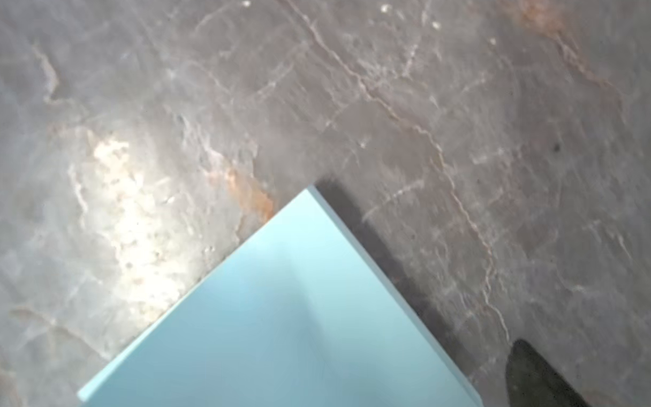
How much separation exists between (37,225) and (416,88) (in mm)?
113

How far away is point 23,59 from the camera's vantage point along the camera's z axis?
0.341 ft

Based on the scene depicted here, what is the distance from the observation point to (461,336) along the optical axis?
0.364 ft

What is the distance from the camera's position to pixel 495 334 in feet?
0.362

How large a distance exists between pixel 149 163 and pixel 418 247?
8.1cm

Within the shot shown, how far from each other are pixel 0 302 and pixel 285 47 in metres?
0.103

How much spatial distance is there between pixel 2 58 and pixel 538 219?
159mm

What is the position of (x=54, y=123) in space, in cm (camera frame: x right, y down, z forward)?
(-7.4, -2.1, 10.6)

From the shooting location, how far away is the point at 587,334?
110mm

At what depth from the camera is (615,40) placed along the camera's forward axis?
0.320 feet

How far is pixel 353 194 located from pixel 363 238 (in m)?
0.012

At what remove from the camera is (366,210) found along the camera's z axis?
0.107m

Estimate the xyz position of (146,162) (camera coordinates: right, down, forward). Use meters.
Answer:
(-0.050, -0.011, 0.107)

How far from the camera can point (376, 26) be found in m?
0.099

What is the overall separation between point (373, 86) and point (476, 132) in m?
0.033

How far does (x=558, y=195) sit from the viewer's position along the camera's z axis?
104 mm

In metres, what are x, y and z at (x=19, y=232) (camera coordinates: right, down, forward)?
(-0.084, 0.007, 0.110)

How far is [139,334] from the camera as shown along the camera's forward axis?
0.370ft
